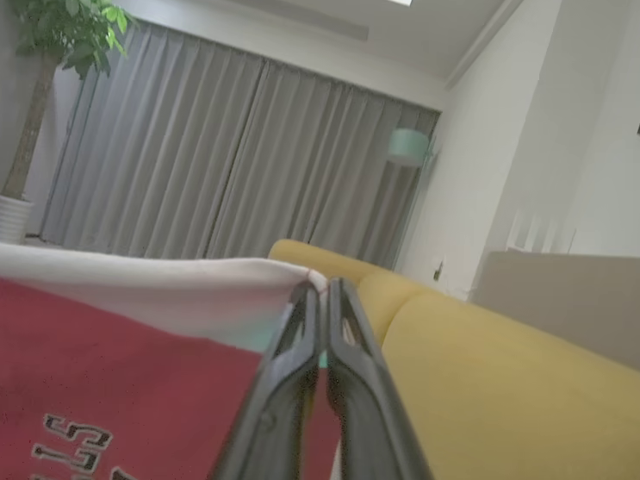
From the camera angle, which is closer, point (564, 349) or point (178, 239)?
point (564, 349)

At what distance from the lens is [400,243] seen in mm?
3676

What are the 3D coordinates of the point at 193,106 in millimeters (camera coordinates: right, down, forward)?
(-1094, -1150, 3705)

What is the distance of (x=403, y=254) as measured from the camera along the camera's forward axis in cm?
338.7

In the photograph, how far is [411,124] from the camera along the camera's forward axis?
147.33 inches

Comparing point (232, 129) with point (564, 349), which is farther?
point (232, 129)

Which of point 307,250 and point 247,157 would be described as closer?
point 307,250

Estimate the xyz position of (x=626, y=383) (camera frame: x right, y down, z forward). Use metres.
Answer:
(0.363, 0.170, 0.487)

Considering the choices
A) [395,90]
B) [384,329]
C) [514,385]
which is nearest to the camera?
[514,385]

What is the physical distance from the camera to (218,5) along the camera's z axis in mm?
3663

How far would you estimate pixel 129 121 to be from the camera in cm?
370.1

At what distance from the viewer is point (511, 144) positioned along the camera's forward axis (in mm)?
1794

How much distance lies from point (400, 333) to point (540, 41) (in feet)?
4.67

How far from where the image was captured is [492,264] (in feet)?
5.27

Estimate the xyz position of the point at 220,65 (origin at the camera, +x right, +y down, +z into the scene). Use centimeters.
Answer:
(-85.5, -150.6, 371.3)

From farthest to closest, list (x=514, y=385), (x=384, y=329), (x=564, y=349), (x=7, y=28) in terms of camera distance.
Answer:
1. (x=7, y=28)
2. (x=384, y=329)
3. (x=564, y=349)
4. (x=514, y=385)

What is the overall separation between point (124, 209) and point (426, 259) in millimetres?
2631

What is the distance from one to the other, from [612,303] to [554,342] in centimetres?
30.6

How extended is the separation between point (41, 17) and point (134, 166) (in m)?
1.27

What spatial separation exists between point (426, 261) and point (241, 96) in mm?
2228

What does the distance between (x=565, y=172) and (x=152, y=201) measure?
3.15 m

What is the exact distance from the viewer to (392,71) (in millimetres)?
3675

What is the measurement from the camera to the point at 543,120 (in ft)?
5.59
